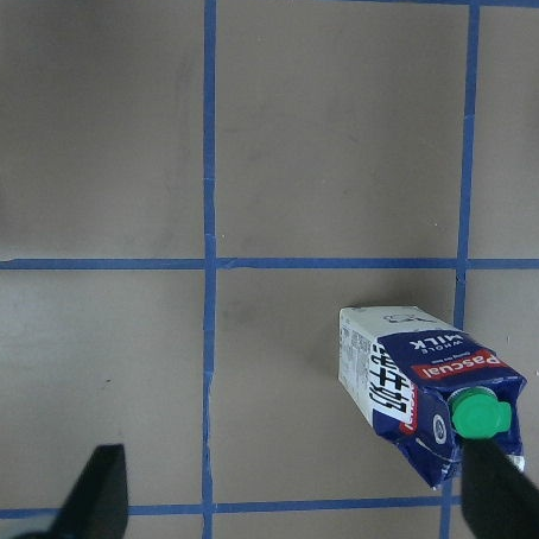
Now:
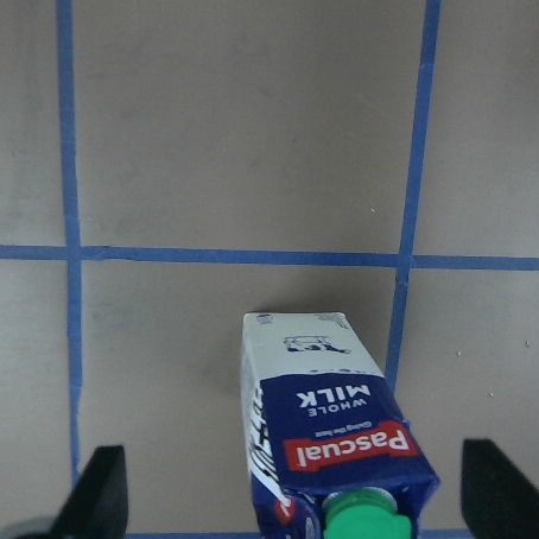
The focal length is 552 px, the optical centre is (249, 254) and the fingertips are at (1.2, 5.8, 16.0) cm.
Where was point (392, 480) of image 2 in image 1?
[493, 380]
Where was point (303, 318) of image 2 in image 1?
[389, 307]
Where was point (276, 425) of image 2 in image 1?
[400, 359]
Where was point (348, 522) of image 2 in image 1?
[468, 407]
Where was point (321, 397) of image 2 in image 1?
[428, 342]
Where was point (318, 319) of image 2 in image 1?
[402, 308]
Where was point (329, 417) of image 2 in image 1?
[437, 352]
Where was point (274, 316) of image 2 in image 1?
[366, 308]
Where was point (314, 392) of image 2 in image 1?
[421, 340]
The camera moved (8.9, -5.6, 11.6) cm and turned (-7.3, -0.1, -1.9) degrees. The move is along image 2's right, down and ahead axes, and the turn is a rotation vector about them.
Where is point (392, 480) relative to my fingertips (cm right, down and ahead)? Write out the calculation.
Match in image 1: (493, 380)
Lens distortion: small
Without the rotation = (493, 380) rotated by (7.3, 0.1, 1.9) degrees = (486, 316)
Parallax in y = 316 - 480 = -164 px
Pixels from centre = 316 - 254 = 62 px
Depth = (focal length * move down - pixels from centre * move ahead) / parallax = (552 * (-5.6) - 62 * 11.6) / (-164) = (-3091.2 - 719.2) / (-164) = -3810.4 / (-164) = 23.2 cm
Right of the camera = (x - centre x) * depth / focal length = (392 - 249) * 23.2 / 552 = 6.0 cm
Down from the camera = (y - centre y) * depth / focal length = (480 - 254) * 23.2 / 552 = 9.5 cm
From the fingertips = (right, down, depth) - fingertips = (6.0, 9.5, 23.2) - (1.2, 5.8, 16.0) = (4.8, 3.7, 7.2) cm
Between the fingers? no
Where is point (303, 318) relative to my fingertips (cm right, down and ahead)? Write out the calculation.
Match in image 1: (389, 307)
Lens distortion: small
Without the rotation = (389, 307) rotated by (7.3, 0.1, 1.9) degrees = (389, 241)
Parallax in x = 389 - 303 = 86 px
Pixels from centre = 389 - 249 = 140 px
Depth = (focal length * move right - pixels from centre * move ahead) / parallax = (552 * 8.9 - 140 * 11.6) / 86 = (4912.8 - 1624) / 86 = 3288.8 / 86 = 38.2 cm
Right of the camera = (x - centre x) * depth / focal length = (303 - 249) * 38.2 / 552 = 3.7 cm
Down from the camera = (y - centre y) * depth / focal length = (318 - 254) * 38.2 / 552 = 4.4 cm
From the fingertips = (right, down, depth) - fingertips = (3.7, 4.4, 38.2) - (1.2, 5.8, 16.0) = (2.5, -1.4, 22.2) cm
Between the fingers? no
